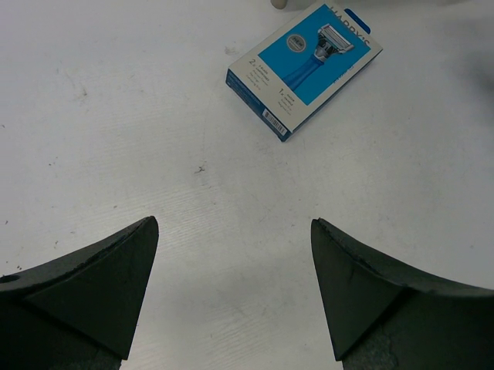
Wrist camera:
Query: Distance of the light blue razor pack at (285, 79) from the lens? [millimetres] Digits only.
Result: 375
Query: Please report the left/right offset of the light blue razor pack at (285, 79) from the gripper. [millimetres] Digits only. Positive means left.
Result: -51
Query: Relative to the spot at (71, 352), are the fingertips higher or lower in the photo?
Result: higher
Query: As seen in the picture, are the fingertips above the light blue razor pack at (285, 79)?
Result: no
